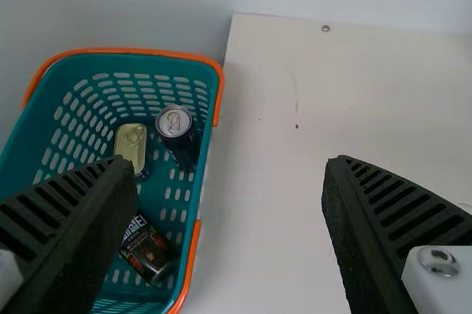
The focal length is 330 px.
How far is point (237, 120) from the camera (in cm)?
50.1
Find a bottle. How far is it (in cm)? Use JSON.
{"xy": [148, 250], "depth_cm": 48.2}
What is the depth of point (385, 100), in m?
0.515
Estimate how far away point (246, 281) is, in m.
0.403
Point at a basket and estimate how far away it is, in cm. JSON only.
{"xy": [198, 183], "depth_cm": 38.8}
